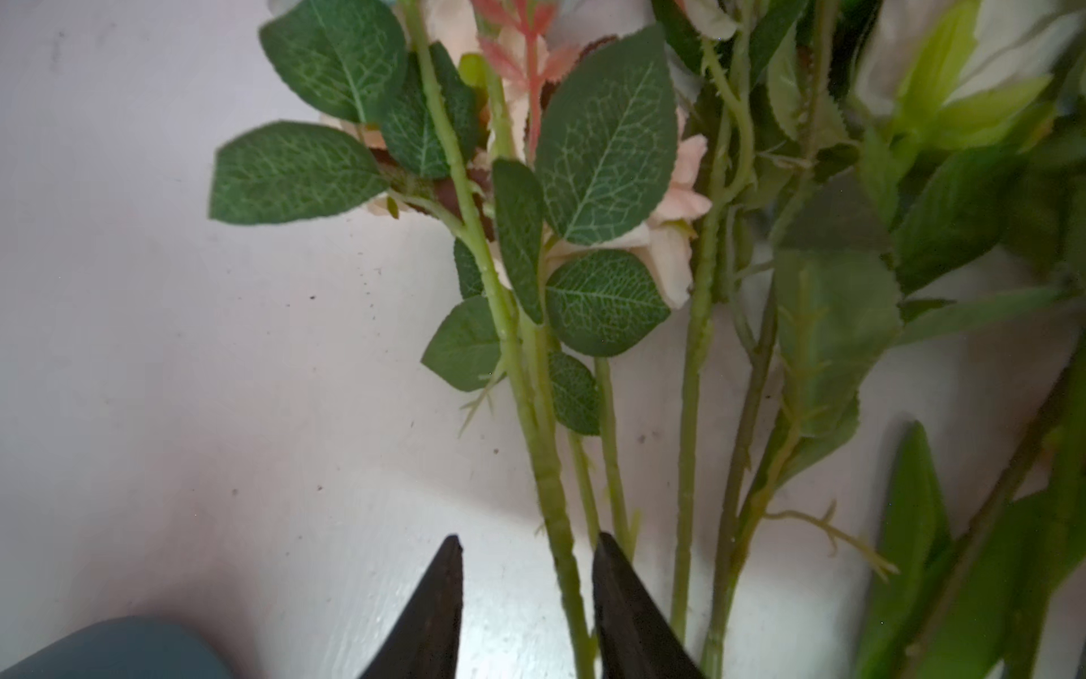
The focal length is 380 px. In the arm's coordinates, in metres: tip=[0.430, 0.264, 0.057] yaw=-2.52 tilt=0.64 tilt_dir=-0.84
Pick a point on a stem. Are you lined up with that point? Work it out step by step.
Stem: at (616, 496)
Going straight down, the gripper lands at: (537, 510)
Gap right in the picture ≈ 0.029 m
Gap up in the picture ≈ 0.006 m
Picture right, in the arm's axes = (cos(yaw), sin(yaw)) = (cos(-2.52), sin(-2.52)) = (-0.813, -0.582)
Picture up, in the arm's axes = (-sin(yaw), cos(yaw)) = (0.582, -0.813)
Move = gap right × picture right + gap up × picture up = 0.029 × (-0.813, -0.582) + 0.006 × (0.582, -0.813) = (-0.020, -0.022) m
Target = tip + move = (0.430, 0.264) + (-0.020, -0.022) = (0.410, 0.242) m
Distance to move = √((-0.020)² + (-0.022)²) = 0.030 m
Lined up (within 0.02 m)? 0.030 ≥ 0.02, so no
